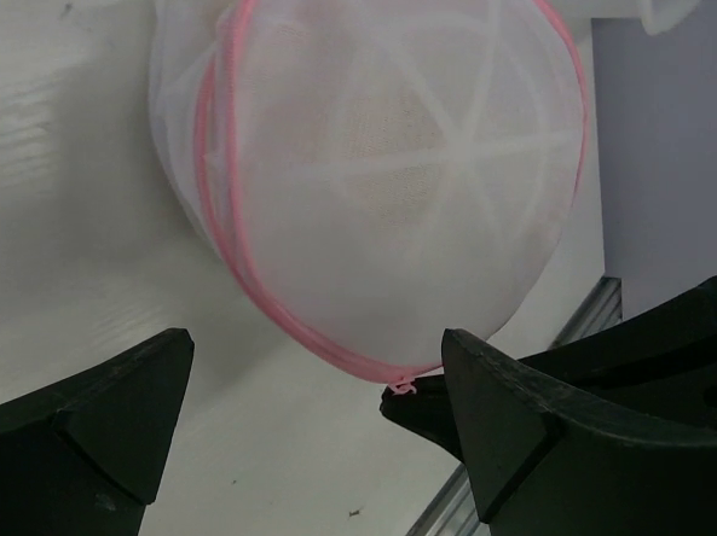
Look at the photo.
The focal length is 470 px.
Is the peach-tan bra at pixel (393,151) over to the right of my hand? (yes/no)
=> Yes
Hey, is the laundry bag at pixel (379,169) at most 9 centimeters away from the gripper's fingertips if you measure in a straight line? (yes/no)
=> Yes
Would 10 centimeters of travel straight ahead put the fingertips short of the peach-tan bra at pixel (393,151)? (yes/no)
=> No
